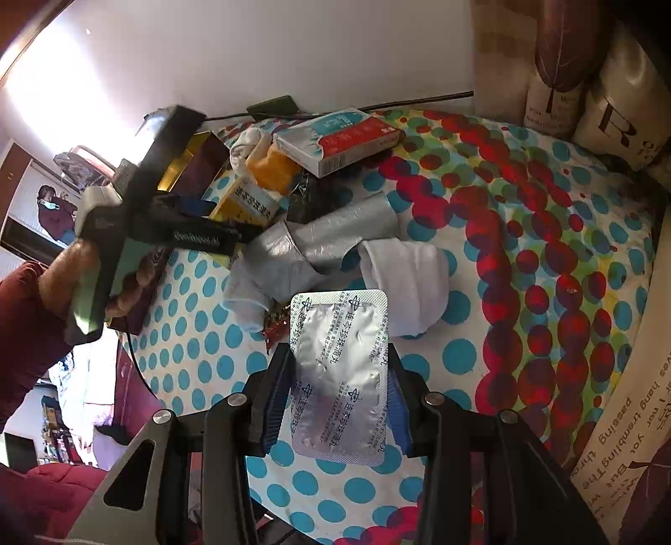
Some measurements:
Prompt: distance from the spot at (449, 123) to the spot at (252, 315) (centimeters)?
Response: approx. 28.5 centimeters

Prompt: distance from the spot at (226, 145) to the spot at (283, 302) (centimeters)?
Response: approx. 34.6 centimeters

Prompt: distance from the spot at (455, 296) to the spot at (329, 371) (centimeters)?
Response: approx. 11.6 centimeters

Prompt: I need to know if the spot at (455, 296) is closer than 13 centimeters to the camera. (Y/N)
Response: N

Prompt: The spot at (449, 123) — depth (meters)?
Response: approx. 0.226 meters

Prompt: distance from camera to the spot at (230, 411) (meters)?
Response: approx. 0.068 meters

